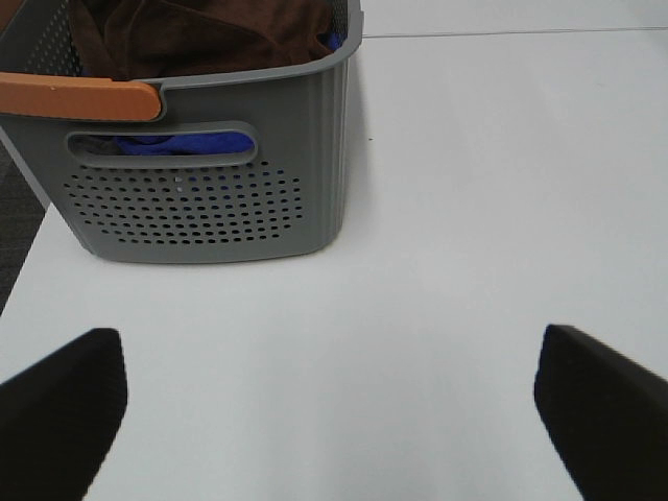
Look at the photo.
For the fingers to line up with the brown towel at <210, 31>, the hand should shift 10 centimeters left.
The fingertips would draw even with the brown towel at <210, 31> after a forward move of 39 centimeters.
The arm's lateral step to align the jaws with the grey basket at <199, 209> is 10 centimeters left.
